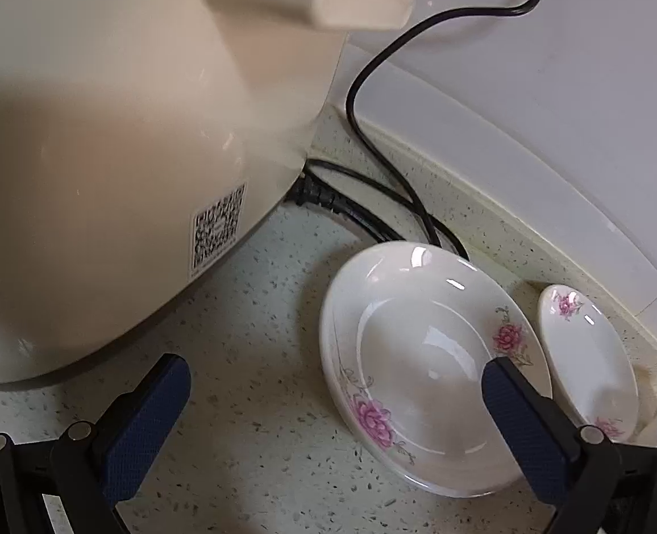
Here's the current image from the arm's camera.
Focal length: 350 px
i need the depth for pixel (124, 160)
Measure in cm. roughly 5.1 cm
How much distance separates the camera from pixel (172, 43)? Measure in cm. roughly 4.3 cm
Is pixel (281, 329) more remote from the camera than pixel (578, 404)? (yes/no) no
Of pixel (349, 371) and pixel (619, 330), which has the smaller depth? pixel (349, 371)
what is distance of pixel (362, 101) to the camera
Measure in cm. roughly 22.2 cm
